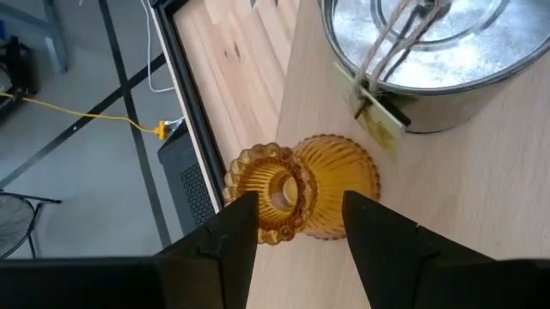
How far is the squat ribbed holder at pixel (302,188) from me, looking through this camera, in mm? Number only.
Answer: 109
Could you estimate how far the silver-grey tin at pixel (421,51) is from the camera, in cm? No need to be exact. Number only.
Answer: 9
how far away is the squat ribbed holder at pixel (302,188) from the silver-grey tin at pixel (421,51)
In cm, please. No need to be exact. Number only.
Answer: 6
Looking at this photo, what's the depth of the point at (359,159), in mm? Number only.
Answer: 160
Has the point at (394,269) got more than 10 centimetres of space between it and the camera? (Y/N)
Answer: N
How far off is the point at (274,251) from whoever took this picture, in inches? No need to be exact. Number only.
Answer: 8
